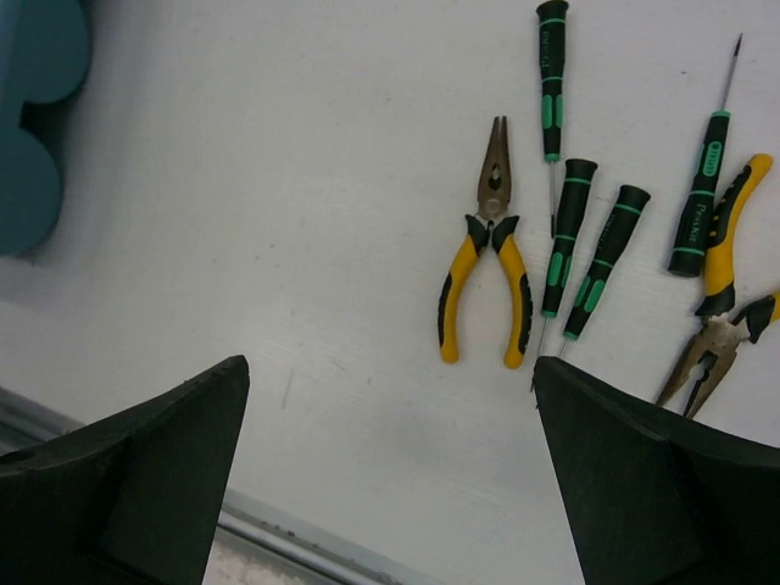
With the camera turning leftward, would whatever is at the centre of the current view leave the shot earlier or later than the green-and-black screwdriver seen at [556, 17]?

later

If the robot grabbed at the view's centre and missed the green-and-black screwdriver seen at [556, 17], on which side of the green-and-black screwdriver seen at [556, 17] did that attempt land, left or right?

left

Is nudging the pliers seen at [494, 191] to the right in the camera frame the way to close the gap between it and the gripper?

no

